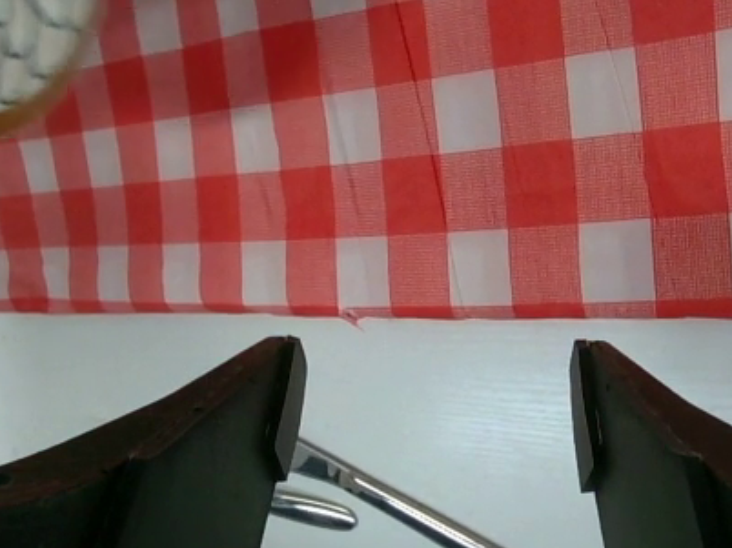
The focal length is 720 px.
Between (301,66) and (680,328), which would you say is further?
(301,66)

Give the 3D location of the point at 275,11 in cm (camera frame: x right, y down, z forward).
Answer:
(-4.0, -11.9, 32.8)

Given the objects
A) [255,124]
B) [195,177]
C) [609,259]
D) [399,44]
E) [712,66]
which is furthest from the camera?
[195,177]

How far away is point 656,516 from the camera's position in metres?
0.088

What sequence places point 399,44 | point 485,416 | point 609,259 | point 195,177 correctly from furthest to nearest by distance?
point 195,177 > point 485,416 > point 399,44 > point 609,259

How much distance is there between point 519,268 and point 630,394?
182 mm

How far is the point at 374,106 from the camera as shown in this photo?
0.311 meters

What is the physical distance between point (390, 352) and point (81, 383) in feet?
0.776

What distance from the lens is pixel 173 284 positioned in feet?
1.286

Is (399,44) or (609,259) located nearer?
(609,259)

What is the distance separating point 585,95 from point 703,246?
0.237 feet

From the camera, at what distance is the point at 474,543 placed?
0.345 meters

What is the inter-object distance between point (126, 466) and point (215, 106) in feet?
0.970

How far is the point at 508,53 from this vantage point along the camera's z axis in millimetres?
276

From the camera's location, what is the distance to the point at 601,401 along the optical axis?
0.123 metres

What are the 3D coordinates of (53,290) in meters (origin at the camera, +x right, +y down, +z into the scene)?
(-0.187, 0.010, 0.460)

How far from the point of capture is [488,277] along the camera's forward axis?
292 millimetres

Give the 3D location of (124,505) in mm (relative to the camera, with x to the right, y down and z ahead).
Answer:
(-26, 25, 83)

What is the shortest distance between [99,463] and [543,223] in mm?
220

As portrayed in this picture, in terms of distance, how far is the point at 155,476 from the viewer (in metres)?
0.090

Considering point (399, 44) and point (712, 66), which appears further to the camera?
point (399, 44)

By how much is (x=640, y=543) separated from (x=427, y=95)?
0.757 feet

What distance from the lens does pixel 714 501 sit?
68 millimetres
